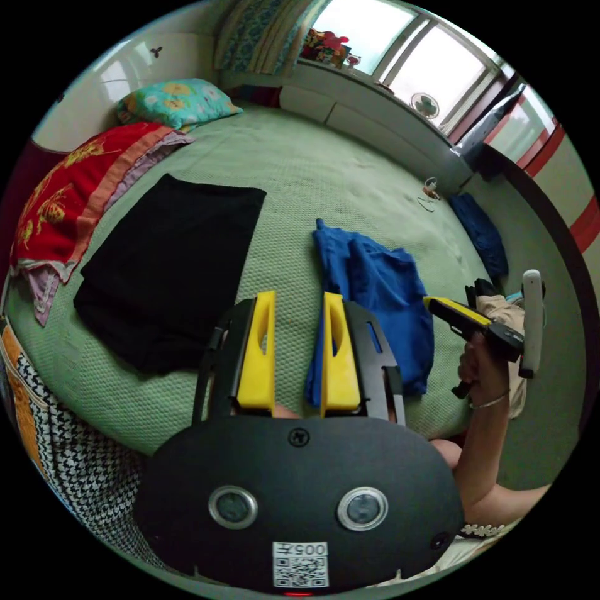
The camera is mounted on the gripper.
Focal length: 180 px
The surface at [307, 338] to the surface at [422, 415], how far?

32.9 cm.

The surface at [163, 350] to the surface at [194, 373], how far?

5.8 cm.

The surface at [331, 208] to the surface at [301, 327], how far?

33.3 cm.

How far does the camera sit from the surface at [163, 350]?

20.5 cm.

The surface at [307, 338] vs the surface at [331, 208], which is nearer the lens?

The surface at [307, 338].

